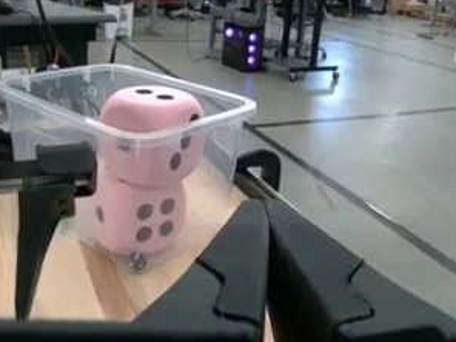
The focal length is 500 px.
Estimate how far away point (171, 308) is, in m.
0.061
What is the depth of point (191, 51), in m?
5.708
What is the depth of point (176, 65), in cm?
498.1
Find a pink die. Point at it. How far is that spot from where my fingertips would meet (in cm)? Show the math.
Where the fingertips would meet: at (264, 219), depth ≈ 10.9 cm
Pink die: at (139, 224), depth ≈ 49.9 cm
Forward = object depth - fingertip depth = 49.9 - 10.9 = 39.0 cm
Right of the fingertips ≈ -8.7 cm
Down from the fingertips ≈ 7.1 cm
Straight-line distance = √(forward² + right² + down²) = √(39.0² + (-8.7)² + 7.1²) = 40.6 cm
